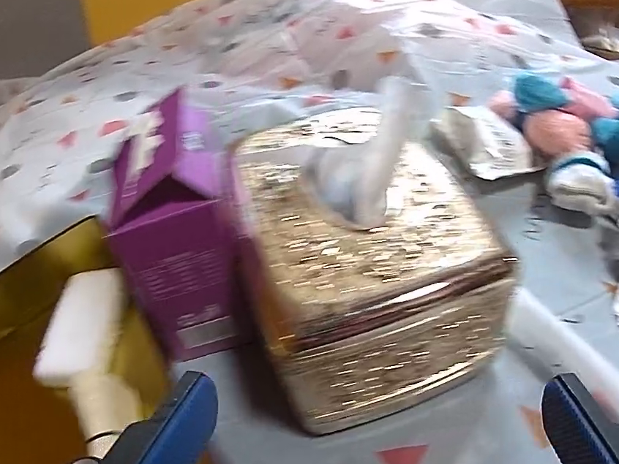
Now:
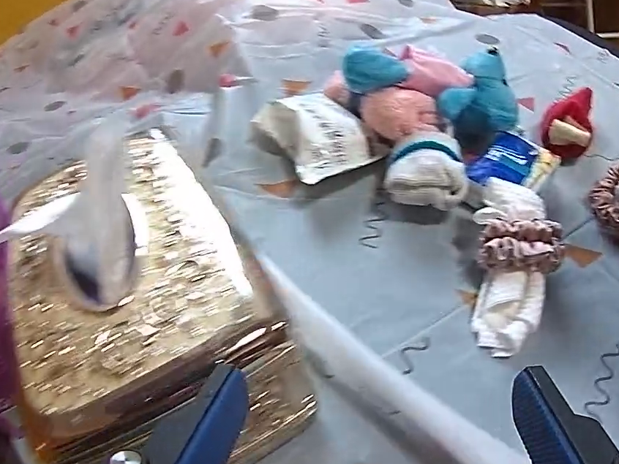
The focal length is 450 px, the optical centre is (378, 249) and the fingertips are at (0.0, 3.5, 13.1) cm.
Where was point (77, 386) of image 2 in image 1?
[340, 284]
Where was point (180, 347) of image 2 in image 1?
[441, 263]
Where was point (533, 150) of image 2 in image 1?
out of view
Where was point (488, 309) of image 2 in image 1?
out of view
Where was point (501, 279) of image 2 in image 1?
out of view
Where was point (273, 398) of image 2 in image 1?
[485, 326]
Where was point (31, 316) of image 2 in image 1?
[284, 227]
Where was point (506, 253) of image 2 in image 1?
out of view
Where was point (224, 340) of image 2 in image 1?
[480, 262]
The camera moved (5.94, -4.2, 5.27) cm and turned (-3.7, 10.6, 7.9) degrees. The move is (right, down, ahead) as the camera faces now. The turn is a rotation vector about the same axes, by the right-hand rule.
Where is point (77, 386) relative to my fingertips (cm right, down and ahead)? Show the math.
Same point in image 1: (340, 284)
Lens distortion: too large to triangulate
Depth: about 12.9 cm
Right of the camera: about -10.7 cm
Down from the camera: about 4.9 cm
From the fingertips = (right, down, depth) - fingertips = (-10.7, 4.9, 12.9) - (0.0, 3.5, 13.1) = (-10.7, 1.4, -0.2) cm
Between the fingers? no
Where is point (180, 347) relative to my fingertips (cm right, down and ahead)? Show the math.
Same point in image 1: (441, 263)
Lens distortion: too large to triangulate
Depth: about 14.3 cm
Right of the camera: about -6.9 cm
Down from the camera: about 3.4 cm
From the fingertips = (right, down, depth) - fingertips = (-6.9, 3.4, 14.3) - (0.0, 3.5, 13.1) = (-6.9, -0.1, 1.2) cm
Between the fingers? no
